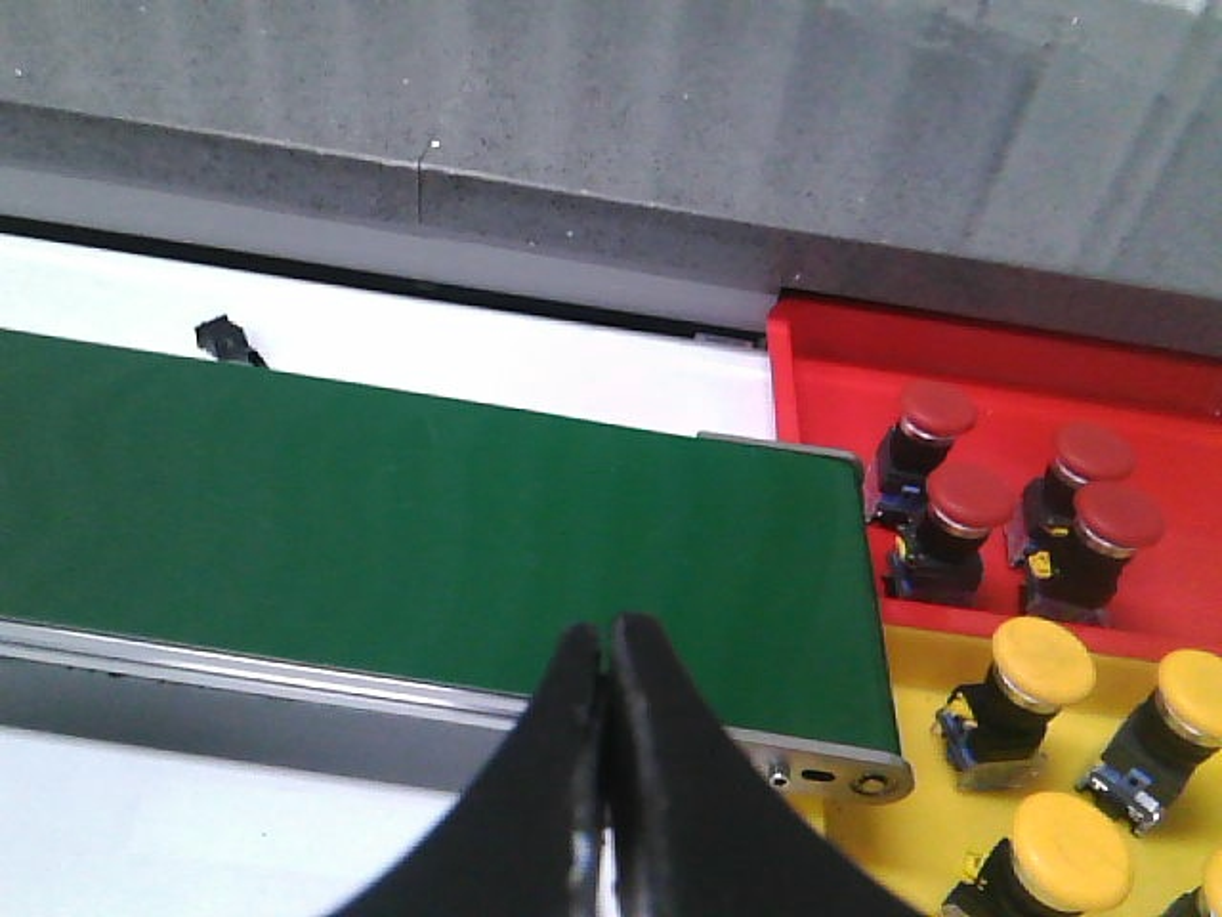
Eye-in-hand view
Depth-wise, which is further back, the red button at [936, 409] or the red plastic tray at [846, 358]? The red plastic tray is more distant.
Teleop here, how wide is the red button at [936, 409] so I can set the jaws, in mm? 36 mm or so.
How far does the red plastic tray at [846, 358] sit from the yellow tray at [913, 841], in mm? About 316 mm apart.
